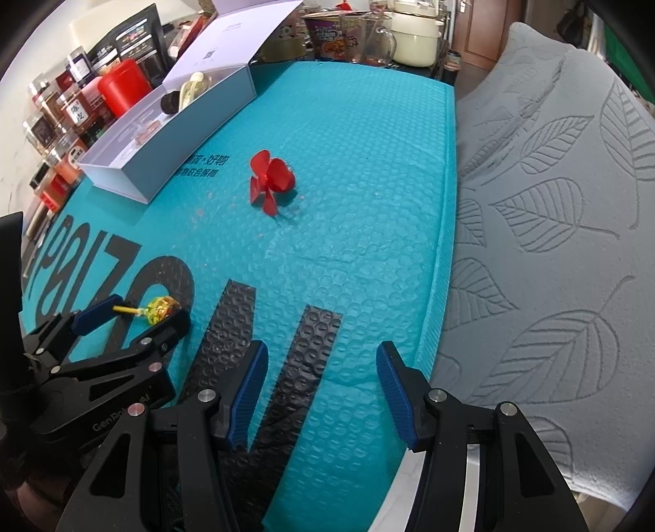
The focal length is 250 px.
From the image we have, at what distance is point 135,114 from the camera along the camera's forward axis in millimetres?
283

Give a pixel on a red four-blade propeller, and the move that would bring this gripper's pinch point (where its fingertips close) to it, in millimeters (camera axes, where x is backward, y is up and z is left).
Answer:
(272, 184), offset (-49, 108, 38)

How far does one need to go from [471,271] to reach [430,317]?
16.9cm

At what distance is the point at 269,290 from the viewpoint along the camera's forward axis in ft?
0.546

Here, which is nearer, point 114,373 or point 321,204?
point 114,373

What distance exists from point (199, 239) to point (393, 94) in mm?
281

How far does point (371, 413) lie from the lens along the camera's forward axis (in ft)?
0.411

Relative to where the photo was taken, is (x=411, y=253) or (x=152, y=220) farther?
(x=152, y=220)

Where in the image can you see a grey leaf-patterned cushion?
(553, 246)

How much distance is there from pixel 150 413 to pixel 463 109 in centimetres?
85.9

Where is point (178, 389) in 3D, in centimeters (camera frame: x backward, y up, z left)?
(-14.3, -7.7, 10.0)

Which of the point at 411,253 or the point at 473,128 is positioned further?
the point at 473,128

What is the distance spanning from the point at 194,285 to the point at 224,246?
0.124ft

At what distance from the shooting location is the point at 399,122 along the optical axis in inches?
8.71

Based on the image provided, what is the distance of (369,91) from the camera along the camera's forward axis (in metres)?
0.253

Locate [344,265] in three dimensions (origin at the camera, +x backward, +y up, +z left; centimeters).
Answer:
(-16.7, 0.9, -1.5)

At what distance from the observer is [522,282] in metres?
0.188

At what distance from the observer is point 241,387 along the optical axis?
0.082 metres

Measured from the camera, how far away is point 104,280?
0.189m

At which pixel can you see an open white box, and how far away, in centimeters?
(135, 176), 19.1 centimeters
